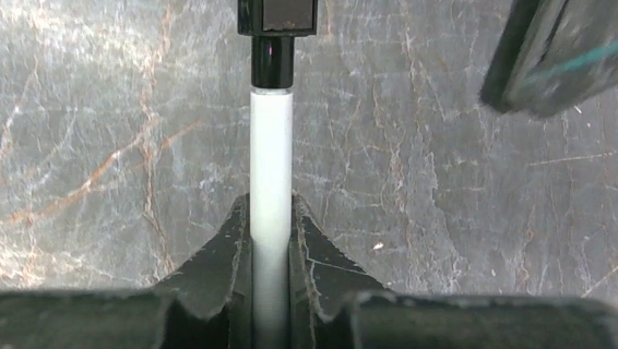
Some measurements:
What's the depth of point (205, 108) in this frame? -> 22.2 centimeters
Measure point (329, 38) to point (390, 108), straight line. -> 5.0 centimeters
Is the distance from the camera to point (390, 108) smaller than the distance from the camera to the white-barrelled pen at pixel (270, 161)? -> no
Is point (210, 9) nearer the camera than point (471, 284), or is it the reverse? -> point (210, 9)
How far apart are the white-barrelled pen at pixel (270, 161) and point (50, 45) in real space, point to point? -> 15.5 centimeters
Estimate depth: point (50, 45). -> 19.9 centimeters
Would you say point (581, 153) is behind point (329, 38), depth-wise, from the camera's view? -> yes
